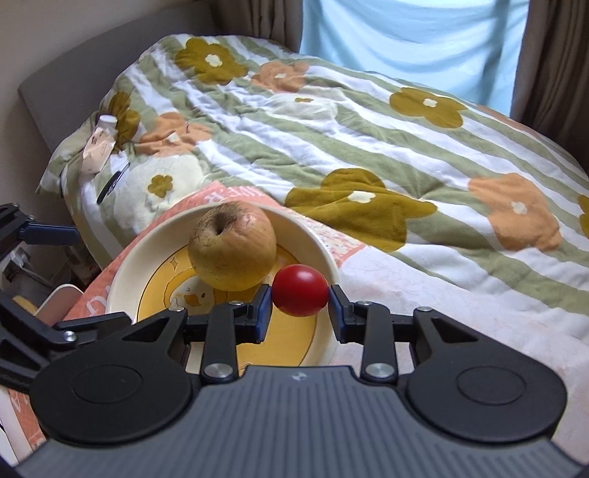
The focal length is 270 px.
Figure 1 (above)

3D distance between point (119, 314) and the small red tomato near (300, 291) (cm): 11.2
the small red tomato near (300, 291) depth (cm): 13.3
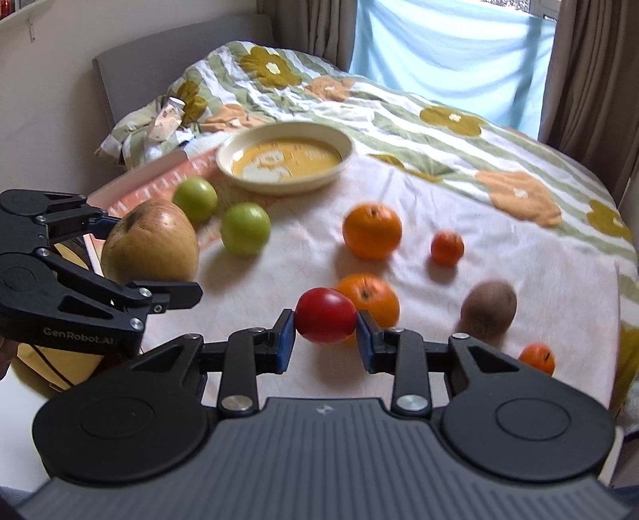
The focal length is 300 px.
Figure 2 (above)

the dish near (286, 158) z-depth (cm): 43.6
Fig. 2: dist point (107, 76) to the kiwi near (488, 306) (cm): 145.0
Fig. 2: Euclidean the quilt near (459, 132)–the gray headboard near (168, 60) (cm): 131.1
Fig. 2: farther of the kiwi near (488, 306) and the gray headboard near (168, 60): gray headboard
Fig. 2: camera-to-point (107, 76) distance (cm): 84.8
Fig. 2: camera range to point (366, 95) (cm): 114.4
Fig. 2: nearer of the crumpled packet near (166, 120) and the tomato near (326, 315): tomato
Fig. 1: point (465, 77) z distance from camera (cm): 98.5
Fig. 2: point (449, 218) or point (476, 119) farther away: point (476, 119)
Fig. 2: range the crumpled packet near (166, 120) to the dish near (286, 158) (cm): 79.0
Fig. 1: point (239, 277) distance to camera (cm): 19.4
